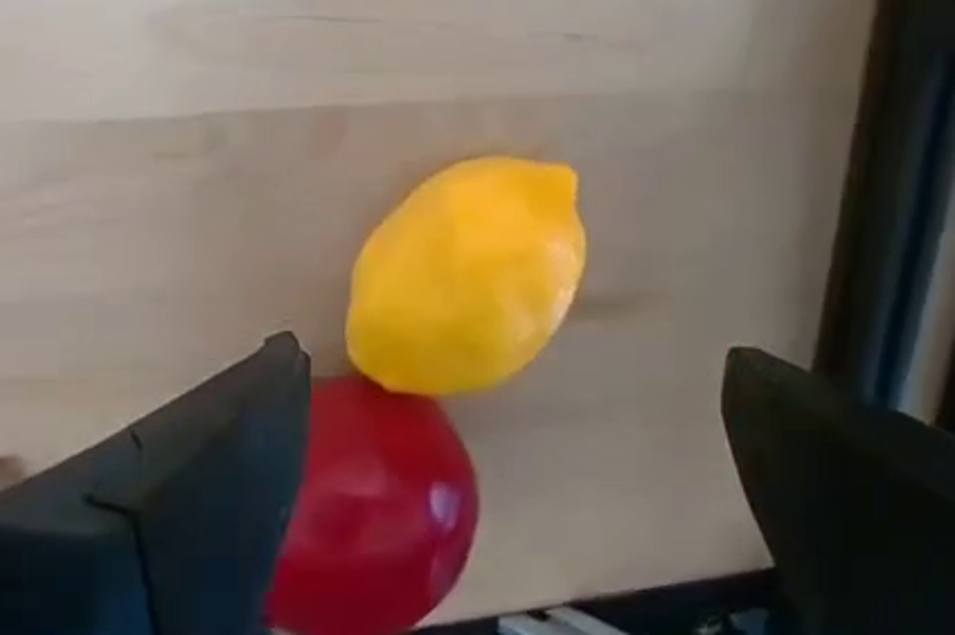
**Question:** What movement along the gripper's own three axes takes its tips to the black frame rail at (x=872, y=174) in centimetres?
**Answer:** right: 11.0 cm, up: 0.1 cm, forward: 11.1 cm

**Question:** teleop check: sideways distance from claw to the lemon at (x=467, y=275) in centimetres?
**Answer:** left: 0.9 cm

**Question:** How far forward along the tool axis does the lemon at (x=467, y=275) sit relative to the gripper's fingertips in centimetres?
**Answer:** approx. 5.7 cm

